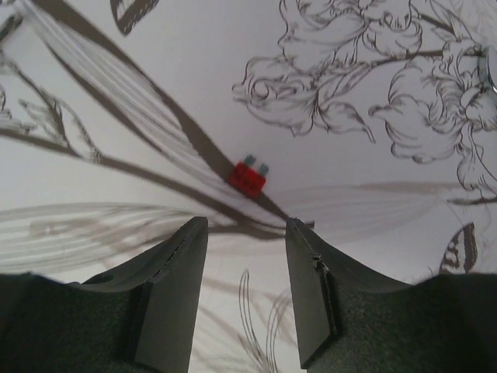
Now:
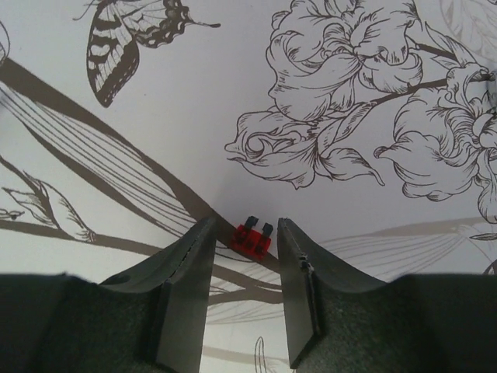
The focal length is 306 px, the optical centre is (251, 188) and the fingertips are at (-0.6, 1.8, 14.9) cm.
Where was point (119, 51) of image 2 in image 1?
out of view
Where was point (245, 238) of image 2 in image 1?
[242, 175]
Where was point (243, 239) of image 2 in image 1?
[240, 177]
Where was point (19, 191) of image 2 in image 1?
[33, 107]
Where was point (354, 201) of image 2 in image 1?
[346, 154]
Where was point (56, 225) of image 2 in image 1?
[66, 143]
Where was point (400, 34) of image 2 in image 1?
[405, 2]
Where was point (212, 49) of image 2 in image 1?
out of view
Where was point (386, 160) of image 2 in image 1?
[379, 119]
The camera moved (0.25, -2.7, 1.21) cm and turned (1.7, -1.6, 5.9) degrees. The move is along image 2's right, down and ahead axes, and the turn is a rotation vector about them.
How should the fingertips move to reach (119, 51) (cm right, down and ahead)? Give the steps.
Match in image 1: out of view, so can't triangulate
Estimated depth ≈ 14.2 cm
Right of the camera = (x − centre x) × depth / focal length = (119 − 251) × 14.2 / 306 = -6.1 cm
Down from the camera = (y − centre y) × depth / focal length = (51 − 188) × 14.2 / 306 = -6.4 cm
From the fingertips = (right, down, depth) − fingertips = (-6.1, -6.4, 14.2) − (-0.6, 1.8, 14.9) = (-5.5, -8.2, -0.7) cm
Would closing now pinch that exact spot? no
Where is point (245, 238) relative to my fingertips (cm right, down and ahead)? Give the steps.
Match in image 1: (242, 175)
Lens distortion: small
With the camera's turn undone = (242, 175) rotated by (-1.7, 1.6, -5.9) degrees = (250, 185)
Parallax in y = 185 − 238 = -53 px
Pixels from centre = 185 − 188 = -3 px
Depth = (focal length × move down − pixels from centre × move ahead) / parallax = (306 × (-2.7) − (-3) × 1.21) / (-53) = (-826.2 − (-3.63)) / (-53) = -822.57 / (-53) = 15.5 cm
Right of the camera = (x − centre x) × depth / focal length = (245 − 251) × 15.5 / 306 = -0.3 cm
Down from the camera = (y − centre y) × depth / focal length = (238 − 188) × 15.5 / 306 = 2.5 cm
From the fingertips = (right, down, depth) − fingertips = (-0.3, 2.5, 15.5) − (-0.6, 1.8, 14.9) = (0.3, 0.7, 0.6) cm
Would closing now pinch that exact spot? yes
